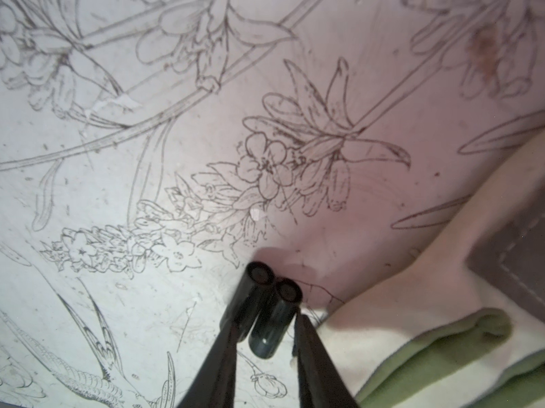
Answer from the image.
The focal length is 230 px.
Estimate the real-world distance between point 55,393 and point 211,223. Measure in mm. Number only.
216
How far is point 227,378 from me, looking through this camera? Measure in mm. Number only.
71
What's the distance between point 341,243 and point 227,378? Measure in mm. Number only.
57
